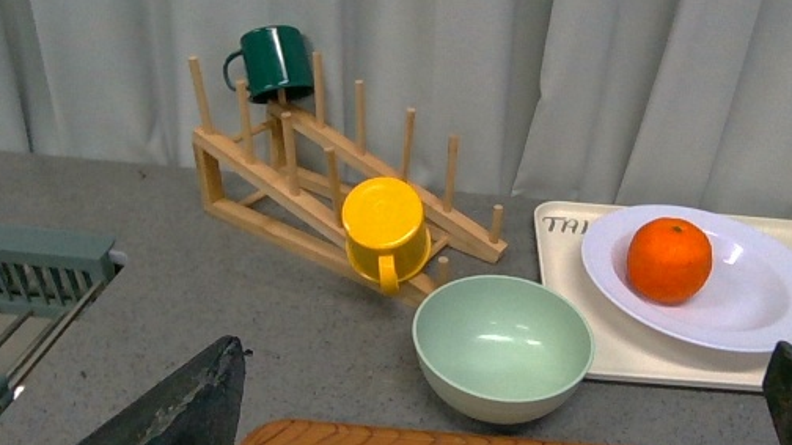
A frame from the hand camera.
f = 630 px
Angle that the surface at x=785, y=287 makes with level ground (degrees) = 31
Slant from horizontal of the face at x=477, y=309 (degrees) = 63
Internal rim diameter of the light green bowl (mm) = 131
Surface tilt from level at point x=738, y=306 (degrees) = 1
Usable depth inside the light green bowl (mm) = 50
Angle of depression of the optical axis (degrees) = 31
